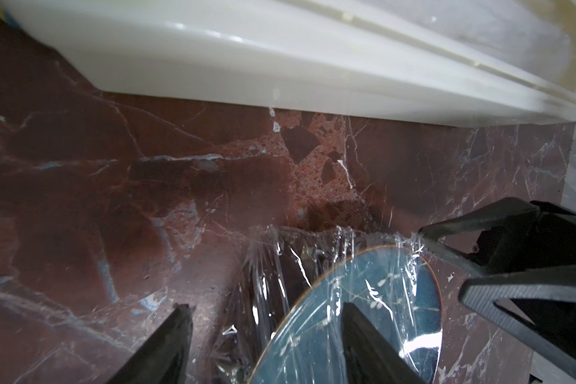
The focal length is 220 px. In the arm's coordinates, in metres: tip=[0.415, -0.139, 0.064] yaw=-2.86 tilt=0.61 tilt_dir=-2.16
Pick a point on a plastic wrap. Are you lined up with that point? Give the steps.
Plastic wrap: pixel (279, 342)
Where the gripper would land if lowered straight down: (227, 267)
Gap right in the picture ~ 0.024 m
Gap up in the picture ~ -0.039 m
Picture right, in the arm's axes = (cos(yaw), sin(yaw)) = (cos(-2.86), sin(-2.86)) = (-0.961, -0.278)
Picture up, in the arm's axes = (-sin(yaw), cos(yaw)) = (0.278, -0.961)
Move = gap right * picture right + gap up * picture up = 0.024 * (-0.961, -0.278) + (-0.039) * (0.278, -0.961) = (-0.034, 0.031) m
Target = tip + move = (0.415, -0.139) + (-0.034, 0.031) = (0.381, -0.108) m
Distance to move = sqrt((-0.034)**2 + 0.031**2) = 0.046 m
Lined up (within 0.02 m)? 0.046 >= 0.02, so no
